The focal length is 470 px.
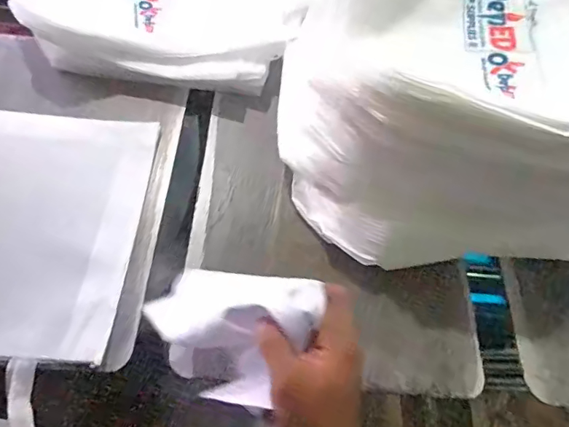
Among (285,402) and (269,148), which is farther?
(269,148)

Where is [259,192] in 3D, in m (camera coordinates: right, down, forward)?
(-0.041, -0.038, 0.742)

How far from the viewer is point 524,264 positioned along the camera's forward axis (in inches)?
27.96

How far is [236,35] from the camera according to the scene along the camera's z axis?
813 mm

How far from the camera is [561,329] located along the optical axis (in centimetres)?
69.0

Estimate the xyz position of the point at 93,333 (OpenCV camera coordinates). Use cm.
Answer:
(-24.6, 15.0, 62.2)

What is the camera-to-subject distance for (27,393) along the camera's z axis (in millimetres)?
599

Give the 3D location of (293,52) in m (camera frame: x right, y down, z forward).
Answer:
(0.015, -0.257, 0.717)

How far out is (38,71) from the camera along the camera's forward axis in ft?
2.780

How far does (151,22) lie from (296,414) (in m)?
0.715

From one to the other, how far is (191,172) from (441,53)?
41.4 centimetres

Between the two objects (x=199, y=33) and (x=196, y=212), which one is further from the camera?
(x=199, y=33)

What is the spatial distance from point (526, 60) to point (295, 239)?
1.317ft

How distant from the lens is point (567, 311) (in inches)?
27.57

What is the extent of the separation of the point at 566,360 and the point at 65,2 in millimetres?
965

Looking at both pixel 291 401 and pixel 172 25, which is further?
pixel 172 25

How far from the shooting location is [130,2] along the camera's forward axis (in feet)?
2.750

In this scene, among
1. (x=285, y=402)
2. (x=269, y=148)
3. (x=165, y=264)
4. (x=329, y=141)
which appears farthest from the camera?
(x=269, y=148)

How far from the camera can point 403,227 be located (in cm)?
76.5

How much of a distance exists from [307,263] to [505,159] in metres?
0.332

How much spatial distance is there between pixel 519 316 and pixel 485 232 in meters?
0.126

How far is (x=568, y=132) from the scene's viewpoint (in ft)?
1.696

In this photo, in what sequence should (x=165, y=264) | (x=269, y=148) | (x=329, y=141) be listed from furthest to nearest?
1. (x=269, y=148)
2. (x=165, y=264)
3. (x=329, y=141)
